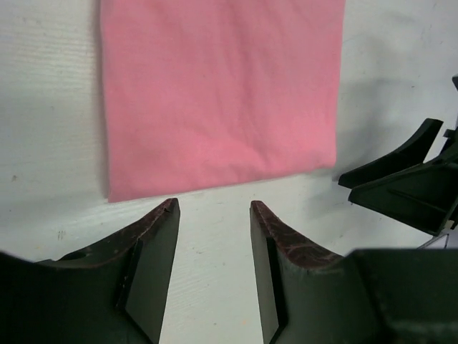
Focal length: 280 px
Input: how far ahead of the gripper tips is the pink cloth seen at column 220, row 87 along its axis
Give it in inches.
Output: 4.3 inches
